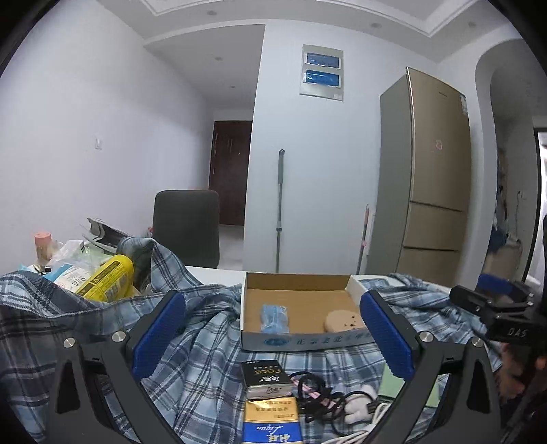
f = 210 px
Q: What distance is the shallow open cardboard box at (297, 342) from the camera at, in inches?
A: 10.2 inches
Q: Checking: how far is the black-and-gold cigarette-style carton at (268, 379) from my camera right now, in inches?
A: 7.0 inches
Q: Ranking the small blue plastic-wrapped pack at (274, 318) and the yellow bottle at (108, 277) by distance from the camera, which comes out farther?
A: the small blue plastic-wrapped pack
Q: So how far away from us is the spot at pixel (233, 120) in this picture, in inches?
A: 149.4 inches
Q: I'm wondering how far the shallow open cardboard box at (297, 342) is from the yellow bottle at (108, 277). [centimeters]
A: 26.9 centimeters
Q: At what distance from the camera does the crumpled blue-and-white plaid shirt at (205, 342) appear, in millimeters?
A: 253 millimeters
